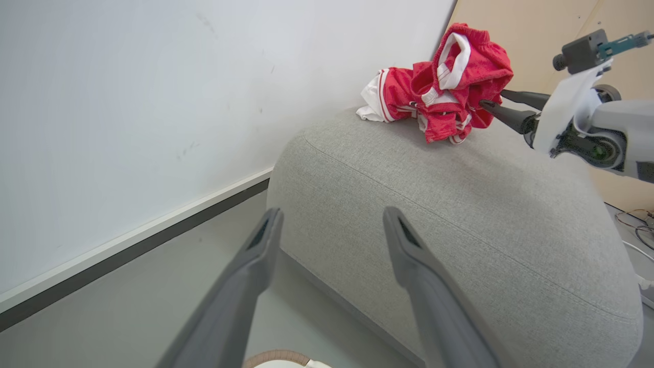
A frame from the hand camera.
- Give the depth of the clothing at [439, 87] relative to the camera. Use inches. Answer in JSON.
- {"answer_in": 13.9}
- Give the depth of pixel [175, 289] relative to the camera. Use inches. Answer in JSON.
- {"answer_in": 19.2}
- Give the depth of pixel [425, 83] relative to the camera. Use inches. Answer in JSON.
- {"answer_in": 15.4}
- Give the depth of pixel [287, 55] relative to the camera. Use inches. Answer in JSON.
- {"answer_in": 23.6}
- Give the depth of pixel [133, 276] relative to the camera. Use inches. Answer in JSON.
- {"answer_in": 19.2}
- Give the depth of pixel [559, 303] relative to the camera. Use inches. Answer in JSON.
- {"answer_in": 10.4}
- Pixel [298, 70]: less than 50 inches from camera? Answer in JSON.
- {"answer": true}
